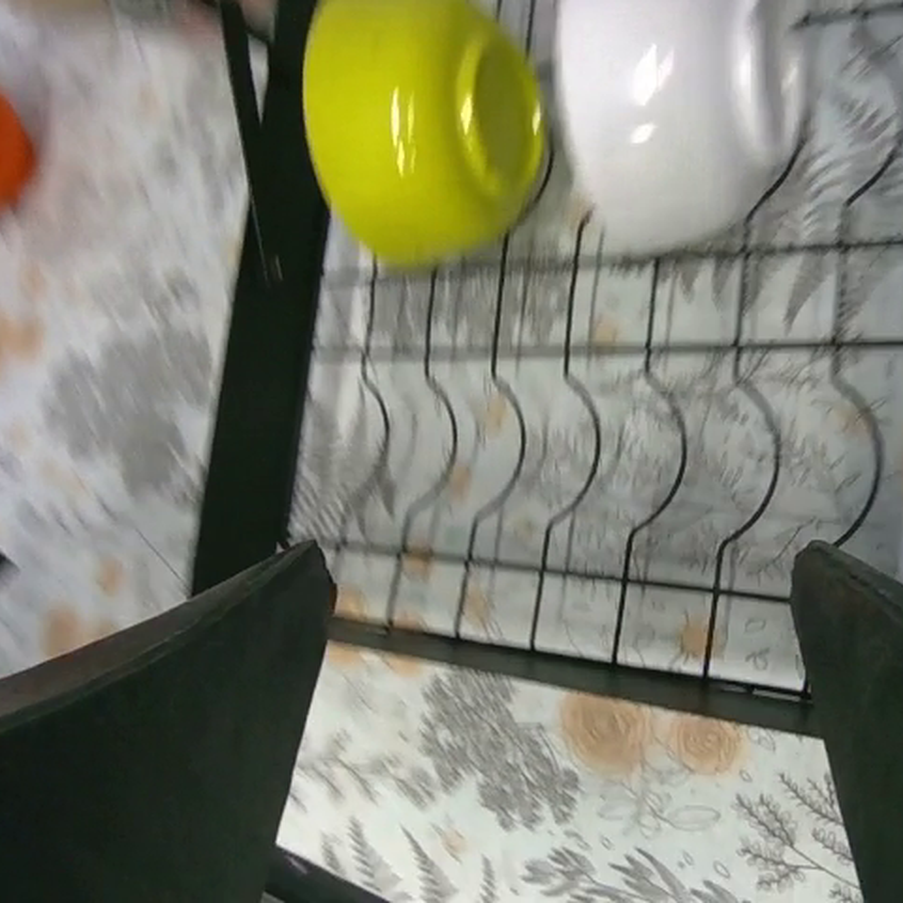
closer to fingertips, the yellow-green bowl at pixel x=424, y=111 vs the white bowl at pixel x=680, y=70: the white bowl
the rack at pixel x=557, y=427 approach depth from the fingertips: 6.3 in
